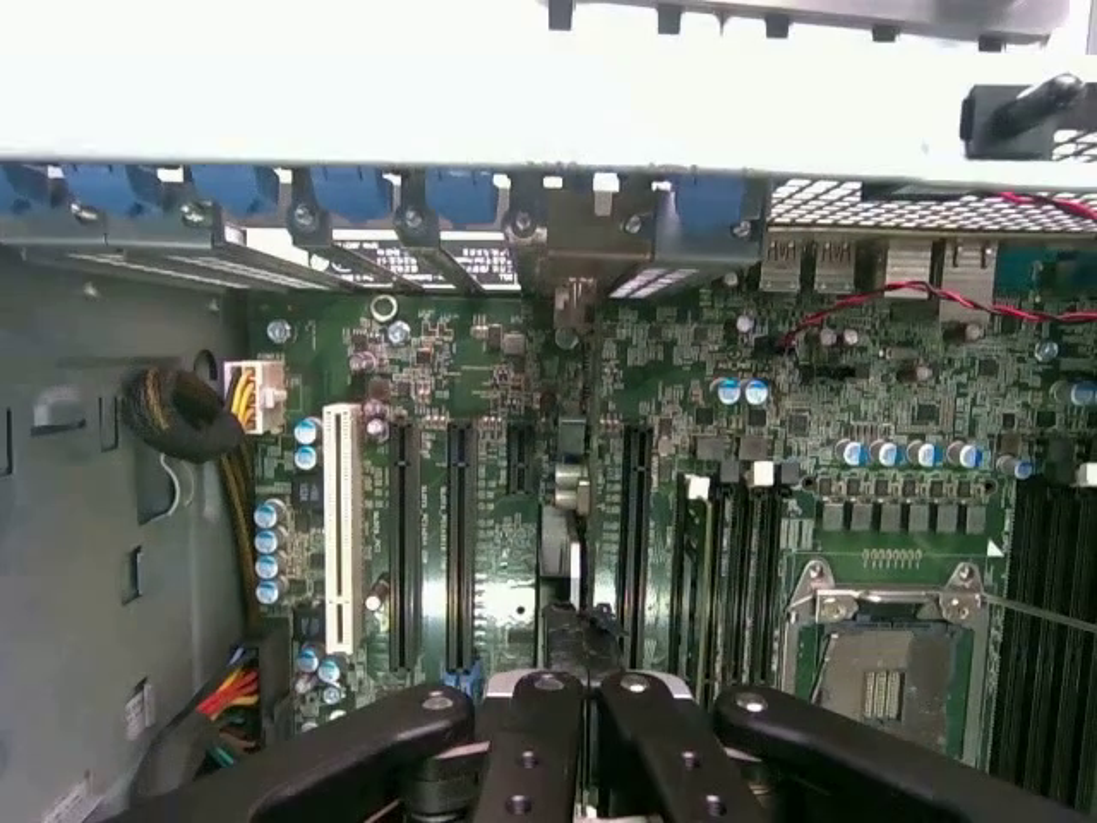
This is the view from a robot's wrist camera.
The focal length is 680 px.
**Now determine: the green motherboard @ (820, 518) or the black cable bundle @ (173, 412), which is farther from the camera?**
the green motherboard

